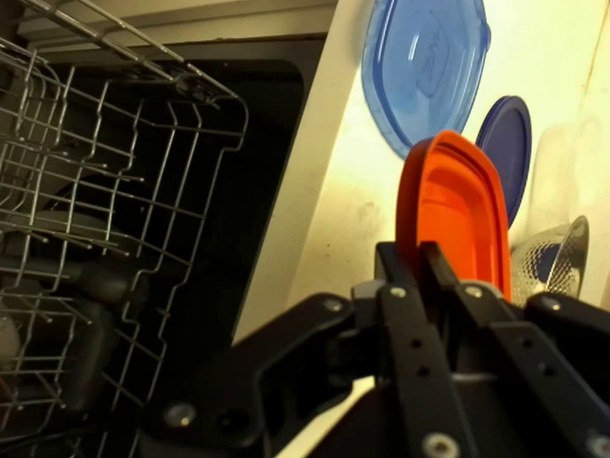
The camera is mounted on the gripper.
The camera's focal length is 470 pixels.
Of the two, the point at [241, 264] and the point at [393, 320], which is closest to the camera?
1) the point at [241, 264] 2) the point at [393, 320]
2) the point at [393, 320]
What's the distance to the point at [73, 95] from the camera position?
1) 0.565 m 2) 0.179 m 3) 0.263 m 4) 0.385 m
1) 0.565 m
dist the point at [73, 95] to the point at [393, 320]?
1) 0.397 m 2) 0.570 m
2) 0.570 m
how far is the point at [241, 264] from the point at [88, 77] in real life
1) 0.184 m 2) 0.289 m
2) 0.289 m
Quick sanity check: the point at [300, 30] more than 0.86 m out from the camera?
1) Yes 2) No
2) No
